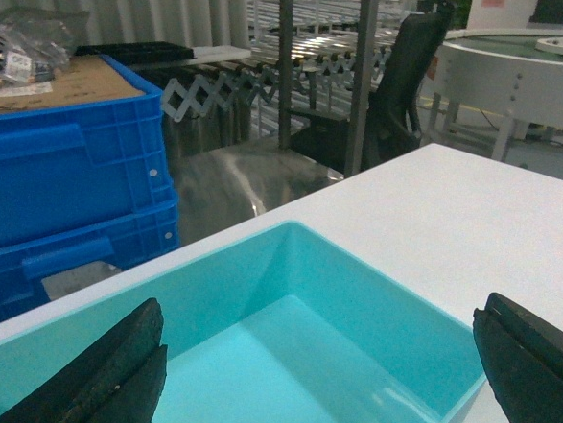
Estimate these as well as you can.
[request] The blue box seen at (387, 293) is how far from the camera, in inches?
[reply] about 13 in
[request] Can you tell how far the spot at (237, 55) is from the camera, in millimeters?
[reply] about 1785 mm
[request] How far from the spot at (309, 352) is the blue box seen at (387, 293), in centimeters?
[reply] about 11 cm
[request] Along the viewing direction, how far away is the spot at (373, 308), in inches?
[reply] about 14 in
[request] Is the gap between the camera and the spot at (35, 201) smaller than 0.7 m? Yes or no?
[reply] yes
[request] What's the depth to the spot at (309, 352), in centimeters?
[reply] about 39 cm
